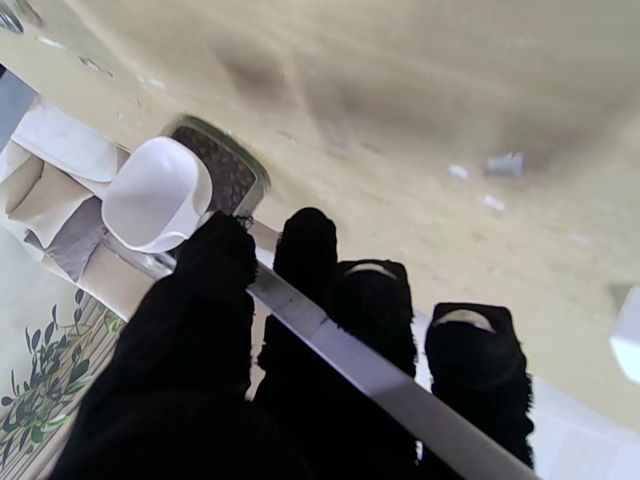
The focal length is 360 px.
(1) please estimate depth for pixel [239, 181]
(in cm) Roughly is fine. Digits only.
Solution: 33
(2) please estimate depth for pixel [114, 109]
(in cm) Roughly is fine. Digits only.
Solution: 50
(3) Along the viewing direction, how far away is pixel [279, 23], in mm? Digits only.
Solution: 153
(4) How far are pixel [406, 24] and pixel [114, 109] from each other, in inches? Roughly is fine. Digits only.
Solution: 20
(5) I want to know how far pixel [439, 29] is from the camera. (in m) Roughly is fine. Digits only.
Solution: 0.12
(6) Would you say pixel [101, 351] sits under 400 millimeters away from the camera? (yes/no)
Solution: no
